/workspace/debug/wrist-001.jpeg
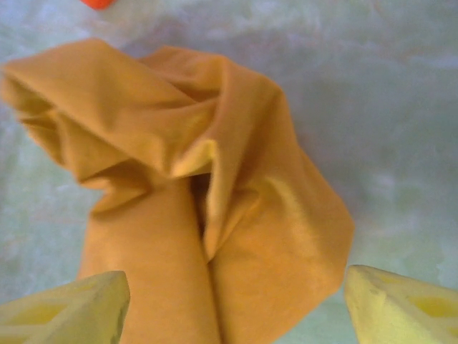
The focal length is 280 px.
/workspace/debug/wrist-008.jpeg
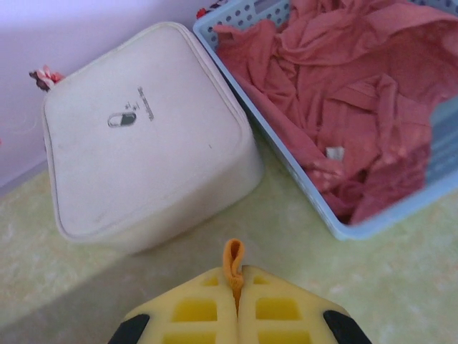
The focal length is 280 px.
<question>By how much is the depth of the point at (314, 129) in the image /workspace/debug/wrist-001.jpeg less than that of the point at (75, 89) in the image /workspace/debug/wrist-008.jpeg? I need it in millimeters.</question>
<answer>201 mm.</answer>
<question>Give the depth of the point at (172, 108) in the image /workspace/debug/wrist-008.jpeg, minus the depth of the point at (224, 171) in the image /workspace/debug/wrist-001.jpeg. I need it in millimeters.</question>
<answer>181 mm.</answer>
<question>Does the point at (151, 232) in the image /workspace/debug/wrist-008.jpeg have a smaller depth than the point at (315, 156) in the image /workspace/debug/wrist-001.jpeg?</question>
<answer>No.</answer>
